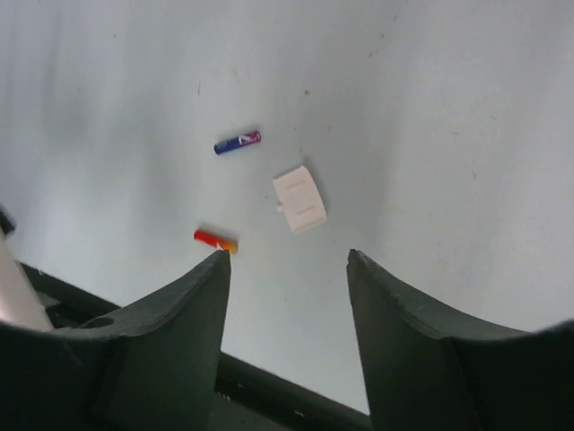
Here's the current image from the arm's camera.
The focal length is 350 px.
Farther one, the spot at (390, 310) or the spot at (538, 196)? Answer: the spot at (538, 196)
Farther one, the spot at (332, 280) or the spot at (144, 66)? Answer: the spot at (144, 66)
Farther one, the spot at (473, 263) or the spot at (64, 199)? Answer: the spot at (64, 199)
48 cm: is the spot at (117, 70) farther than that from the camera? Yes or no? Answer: no
